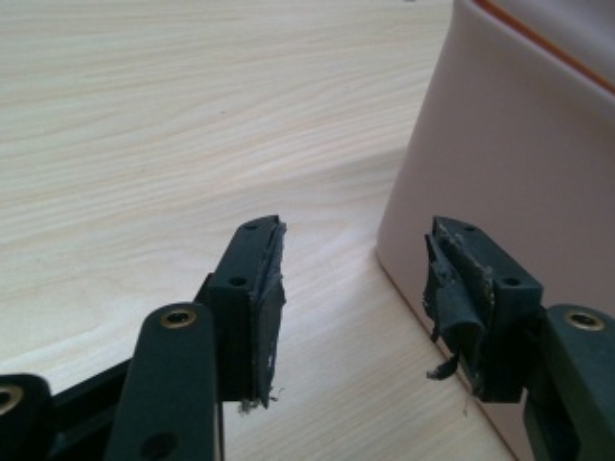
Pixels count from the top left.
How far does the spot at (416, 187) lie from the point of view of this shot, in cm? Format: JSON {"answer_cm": 17}
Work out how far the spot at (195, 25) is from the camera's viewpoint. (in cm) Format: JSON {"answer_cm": 36}
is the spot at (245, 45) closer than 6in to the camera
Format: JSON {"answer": false}
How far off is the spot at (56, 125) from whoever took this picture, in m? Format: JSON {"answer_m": 0.25}
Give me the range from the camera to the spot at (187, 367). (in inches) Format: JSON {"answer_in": 2}
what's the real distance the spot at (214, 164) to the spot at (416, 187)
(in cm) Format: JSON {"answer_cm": 13}
